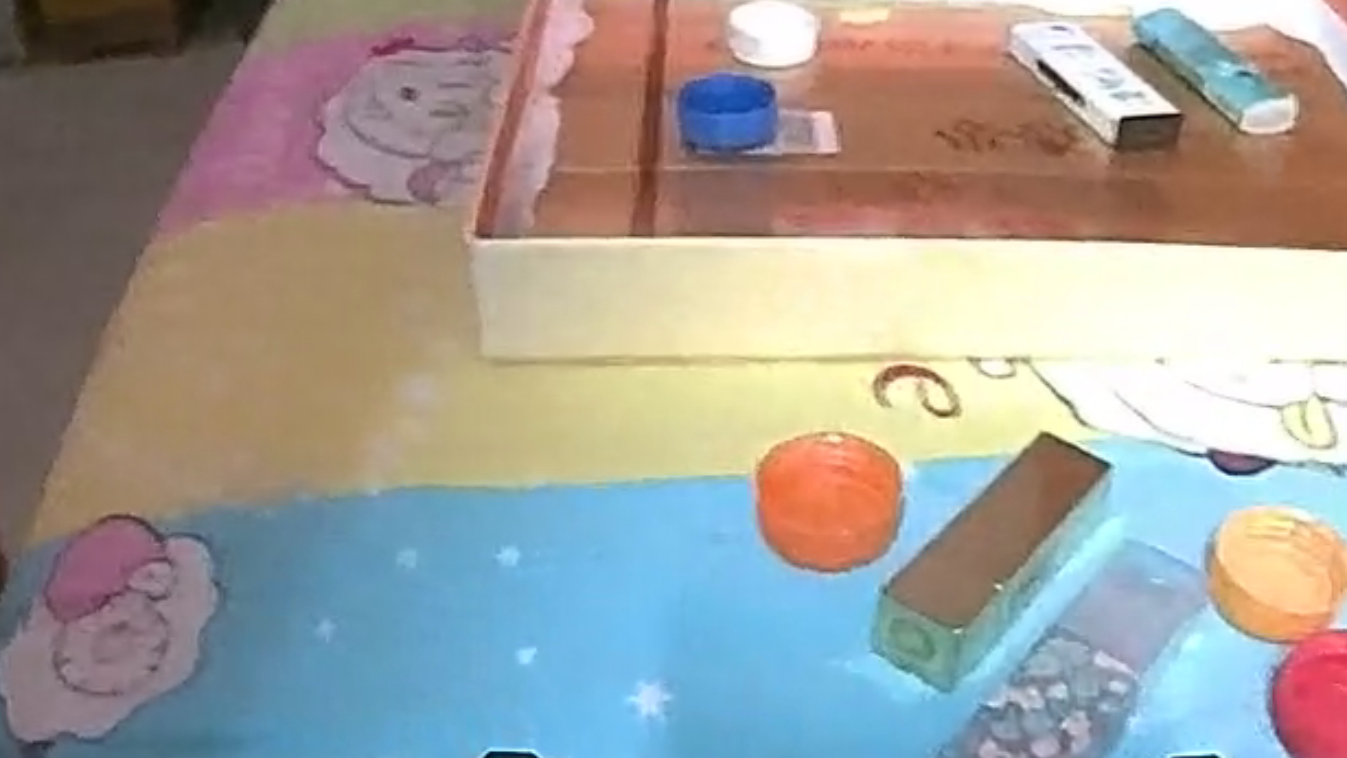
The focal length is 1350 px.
If a tool sweeps the blue cap near [723, 115] rightward in the camera image, does the blue cap near [723, 115] get closer to the red cap near [1343, 697]?
(A) yes
(B) no
(A)
If a pointer moved straight across the picture from left to right, would it pass the orange cap near [820, 489] before the red cap near [1343, 697]?
(A) no
(B) yes
(B)
In a nearest-first ordering of the red cap near [1343, 697] and the blue cap near [723, 115] by distance from the camera, would placing the blue cap near [723, 115] first be wrong or correct?
(A) correct
(B) wrong
(B)
